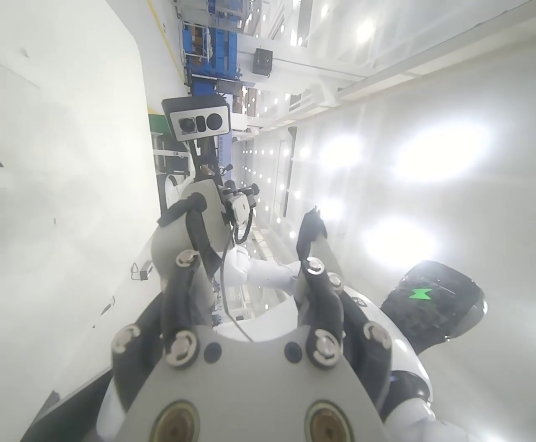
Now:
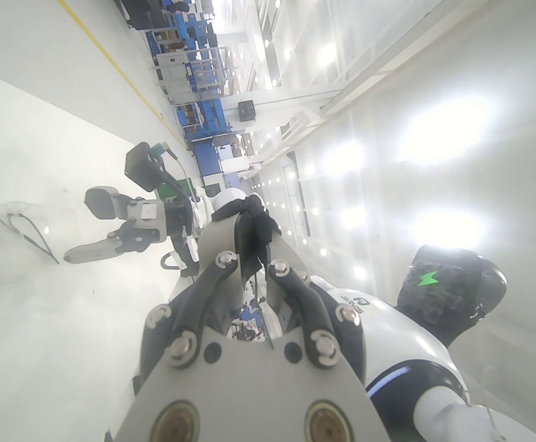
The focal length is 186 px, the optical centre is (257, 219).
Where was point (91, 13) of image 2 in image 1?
out of view
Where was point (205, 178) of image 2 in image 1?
hidden
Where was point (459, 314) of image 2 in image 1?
[439, 331]
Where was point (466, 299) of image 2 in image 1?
[450, 320]
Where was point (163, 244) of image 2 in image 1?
[146, 185]
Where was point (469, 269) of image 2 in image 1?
[463, 295]
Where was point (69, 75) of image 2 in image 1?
out of view
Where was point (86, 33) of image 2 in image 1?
out of view
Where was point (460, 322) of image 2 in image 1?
[435, 338]
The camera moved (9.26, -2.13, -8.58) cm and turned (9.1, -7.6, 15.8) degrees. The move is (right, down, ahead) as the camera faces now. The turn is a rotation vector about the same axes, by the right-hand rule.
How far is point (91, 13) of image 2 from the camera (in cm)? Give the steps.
In image 1: out of view, so can't triangulate
Depth ≈ 204.9 cm
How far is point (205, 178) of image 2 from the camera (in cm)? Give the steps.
In image 1: hidden, so can't triangulate
Depth ≈ 566.4 cm
